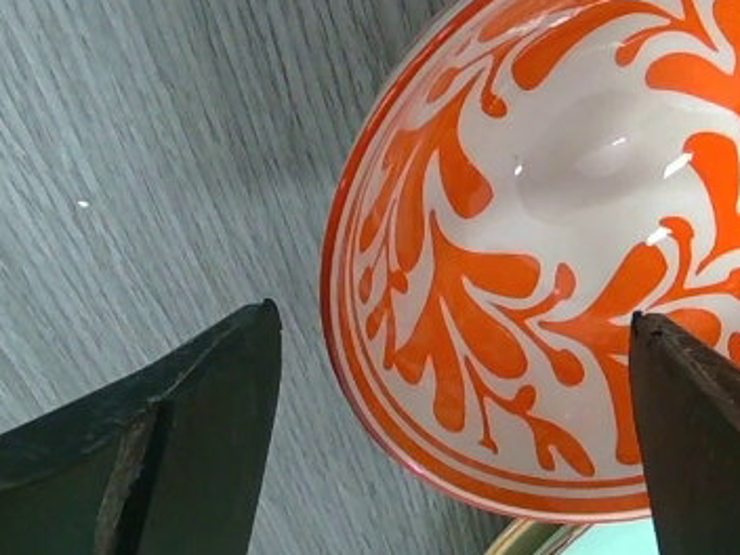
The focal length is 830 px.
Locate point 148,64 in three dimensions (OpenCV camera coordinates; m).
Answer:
(-0.041, -0.040, 0.159)

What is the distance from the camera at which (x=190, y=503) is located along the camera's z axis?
0.342 ft

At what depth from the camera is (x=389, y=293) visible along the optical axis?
5.66 inches

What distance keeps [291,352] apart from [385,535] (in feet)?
0.246

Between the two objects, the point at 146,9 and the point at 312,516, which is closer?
the point at 146,9

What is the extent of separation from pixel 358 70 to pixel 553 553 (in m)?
0.124

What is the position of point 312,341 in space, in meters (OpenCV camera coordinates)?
(-0.013, 0.015, 0.201)

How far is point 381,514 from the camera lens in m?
0.239

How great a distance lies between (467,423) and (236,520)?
0.048 m

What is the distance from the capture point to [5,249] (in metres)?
0.179

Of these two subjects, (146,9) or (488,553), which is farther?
(488,553)

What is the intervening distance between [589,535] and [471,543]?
0.046 m

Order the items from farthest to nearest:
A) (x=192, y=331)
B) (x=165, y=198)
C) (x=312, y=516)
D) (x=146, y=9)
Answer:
(x=312, y=516) → (x=192, y=331) → (x=165, y=198) → (x=146, y=9)

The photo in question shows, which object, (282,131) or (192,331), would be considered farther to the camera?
(192,331)

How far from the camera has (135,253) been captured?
0.599 feet

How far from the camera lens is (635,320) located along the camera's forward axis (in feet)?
0.486

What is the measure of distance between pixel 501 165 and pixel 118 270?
8.6cm

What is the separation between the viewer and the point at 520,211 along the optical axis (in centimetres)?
16.5

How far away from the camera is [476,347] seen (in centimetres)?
16.3

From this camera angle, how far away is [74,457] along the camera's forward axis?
83 millimetres

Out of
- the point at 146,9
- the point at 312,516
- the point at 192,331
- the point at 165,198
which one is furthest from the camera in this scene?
the point at 312,516

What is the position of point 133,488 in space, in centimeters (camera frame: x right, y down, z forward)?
(-2.3, 2.1, 8.7)

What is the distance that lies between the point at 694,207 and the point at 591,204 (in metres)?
0.022
